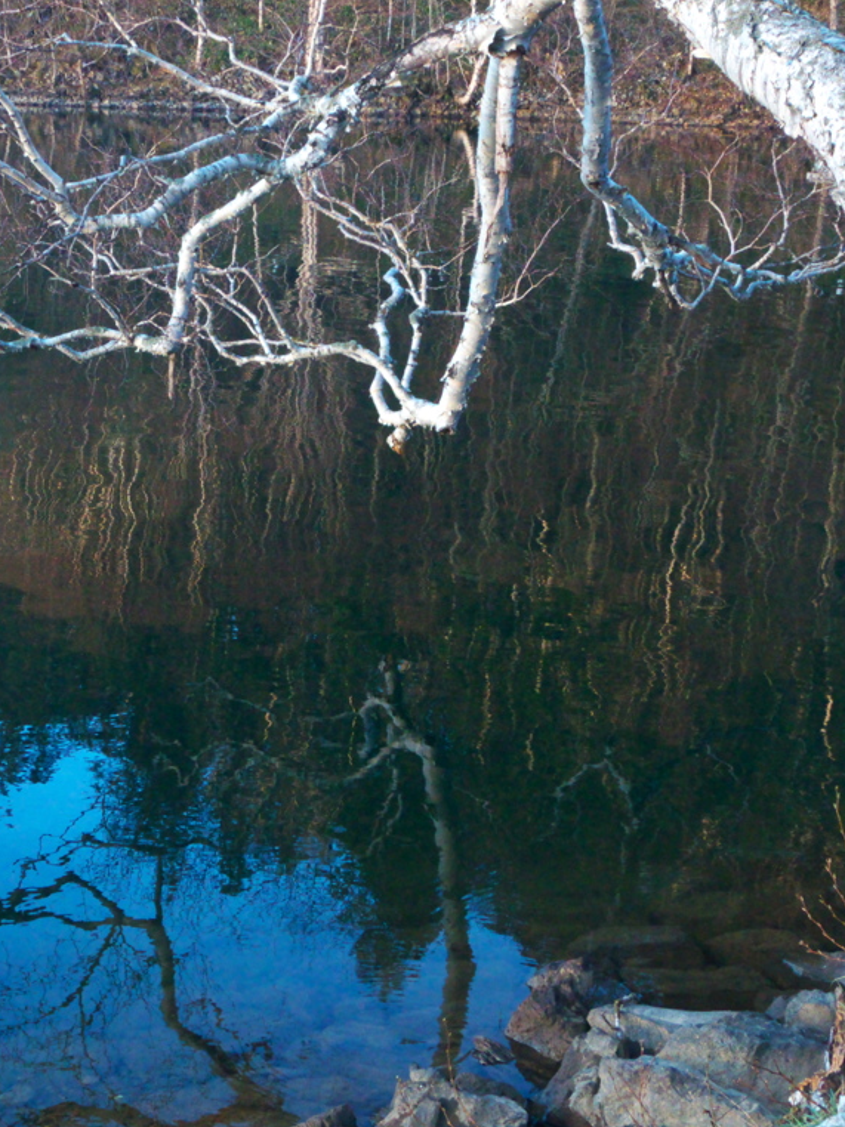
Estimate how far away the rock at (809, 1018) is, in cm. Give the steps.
Edges: (783, 1015), (835, 1015)
Physical span: about 20.3 cm
Apparent span = 835 - 783 = 52 px
Focal length: about 1320 px
Distance = focal length * physical span / apparent span = 1320 * 20.3 / 52 = 515.3 cm
